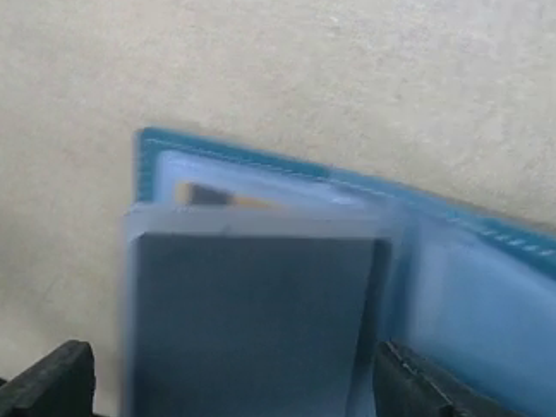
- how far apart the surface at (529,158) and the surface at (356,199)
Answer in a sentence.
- The distance separating the surface at (529,158) and the surface at (356,199) is roughly 0.038 m.
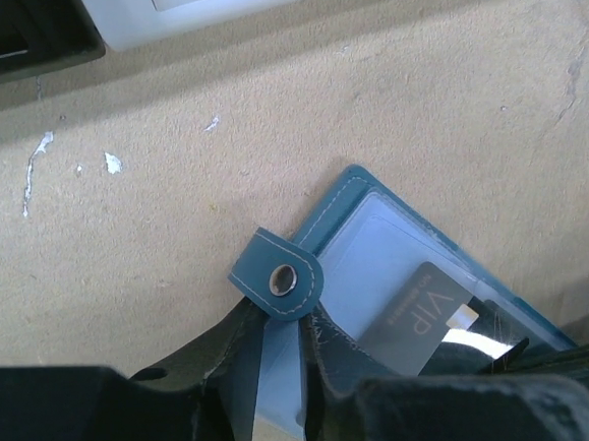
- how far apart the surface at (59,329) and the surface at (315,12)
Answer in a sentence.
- The distance separating the surface at (59,329) and the surface at (315,12) is roughly 0.147 m.
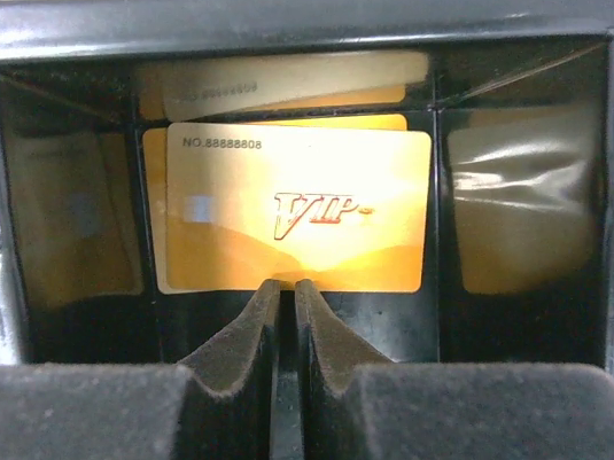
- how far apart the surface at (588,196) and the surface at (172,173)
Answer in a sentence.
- The distance separating the surface at (588,196) and the surface at (172,173) is roughly 0.112 m.
